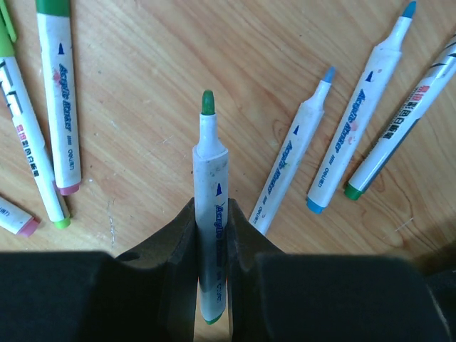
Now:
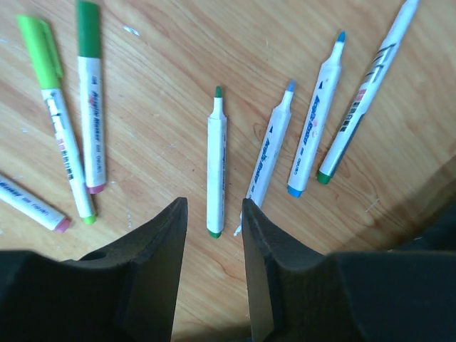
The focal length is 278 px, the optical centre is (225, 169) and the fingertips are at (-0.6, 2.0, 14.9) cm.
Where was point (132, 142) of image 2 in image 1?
[115, 133]
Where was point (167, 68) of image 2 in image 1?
[163, 37]
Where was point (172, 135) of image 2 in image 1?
[166, 127]
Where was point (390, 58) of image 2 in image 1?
out of view
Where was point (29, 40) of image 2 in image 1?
out of view
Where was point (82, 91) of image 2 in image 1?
[44, 63]
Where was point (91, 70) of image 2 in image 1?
[56, 35]
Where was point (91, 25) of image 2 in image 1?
out of view
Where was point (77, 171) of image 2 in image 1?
[43, 166]
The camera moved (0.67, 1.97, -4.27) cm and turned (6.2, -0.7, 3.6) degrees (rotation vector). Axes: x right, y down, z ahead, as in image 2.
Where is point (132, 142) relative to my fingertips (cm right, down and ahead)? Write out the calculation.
Same point in image 1: (115, 133)
Lens distortion: small
Corrected for the turn = (115, 133) rotated by (-6.2, 0.7, -3.6) degrees = (119, 170)
Shift in y = 170 - 142 = 28 px
Pixels from centre = 170 - 169 = 1 px
Depth = (focal length · move down - pixels from centre · move ahead) / shift = (278 · 1.97 - 1 · (-4.27)) / 28 = (547.66 - (-4.27)) / 28 = 551.93 / 28 = 19.7 cm
Right of the camera = (x - centre x) · depth / focal length = (132 - 225) · 19.7 / 278 = -6.6 cm
Down from the camera = (y - centre y) · depth / focal length = (142 - 169) · 19.7 / 278 = -1.9 cm
From the fingertips = (right, down, depth) - fingertips = (-6.6, -1.9, 19.7) - (-0.6, 2.0, 14.9) = (-6.0, -3.9, 4.8) cm
Would closing now pinch that exact spot? no
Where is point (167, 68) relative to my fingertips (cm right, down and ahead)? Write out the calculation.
Same point in image 1: (163, 37)
Lens distortion: small
Corrected for the turn = (163, 37) rotated by (-6.2, 0.7, -3.6) degrees = (162, 76)
Shift in y = 76 - 68 = 8 px, too small to triangulate
Estimated depth ≈ 17.8 cm
Right of the camera = (x - centre x) · depth / focal length = (167 - 225) · 17.8 / 278 = -3.7 cm
Down from the camera = (y - centre y) · depth / focal length = (68 - 169) · 17.8 / 278 = -6.5 cm
From the fingertips = (right, down, depth) - fingertips = (-3.7, -6.5, 17.8) - (-0.6, 2.0, 14.9) = (-3.1, -8.5, 2.9) cm
Would closing now pinch that exact spot? no
